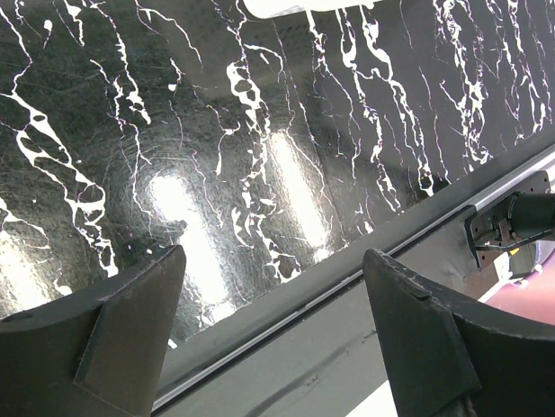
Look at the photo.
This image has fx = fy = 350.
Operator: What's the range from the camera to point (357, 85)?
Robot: roughly 37.0 cm
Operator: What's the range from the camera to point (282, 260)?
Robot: roughly 33.2 cm
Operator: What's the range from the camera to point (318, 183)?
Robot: roughly 34.9 cm
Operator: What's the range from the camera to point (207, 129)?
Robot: roughly 29.7 cm
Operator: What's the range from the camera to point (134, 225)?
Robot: roughly 27.1 cm
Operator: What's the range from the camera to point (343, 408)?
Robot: roughly 36.1 cm
